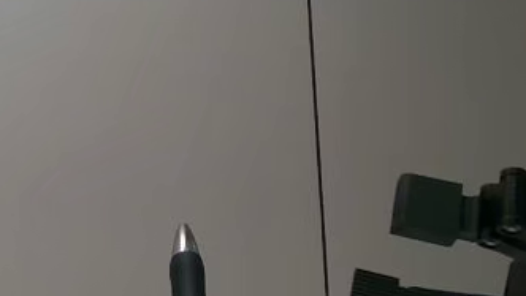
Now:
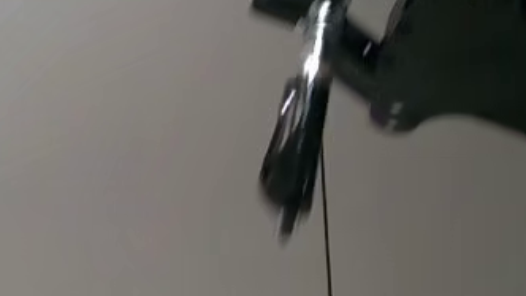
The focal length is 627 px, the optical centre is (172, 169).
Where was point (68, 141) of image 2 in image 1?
[67, 147]
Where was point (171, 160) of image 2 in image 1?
[169, 165]
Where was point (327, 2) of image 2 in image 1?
moved
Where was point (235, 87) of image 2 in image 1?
[233, 92]
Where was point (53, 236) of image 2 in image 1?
[51, 242]
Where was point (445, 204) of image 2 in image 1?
hidden
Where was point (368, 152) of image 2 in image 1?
[366, 157]
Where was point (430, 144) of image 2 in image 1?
[427, 148]
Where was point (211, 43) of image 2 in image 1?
[209, 48]
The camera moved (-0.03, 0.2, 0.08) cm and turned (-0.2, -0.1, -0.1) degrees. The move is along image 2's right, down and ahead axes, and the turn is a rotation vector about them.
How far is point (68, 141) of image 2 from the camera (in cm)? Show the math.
Match in image 1: (67, 147)
Lens distortion: small
With the camera's turn undone = (67, 147) rotated by (0.2, 0.1, 0.1) degrees = (68, 145)
Shift in y = 145 − 141 = 4 px, too small to triangulate
Estimated depth ≈ 41.9 cm
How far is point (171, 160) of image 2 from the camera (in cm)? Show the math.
Match in image 1: (169, 165)
Lens distortion: small
With the camera's turn undone = (169, 165) rotated by (0.2, 0.1, 0.1) degrees = (170, 163)
Shift in y = 163 − 160 = 3 px, too small to triangulate
Estimated depth ≈ 46.6 cm
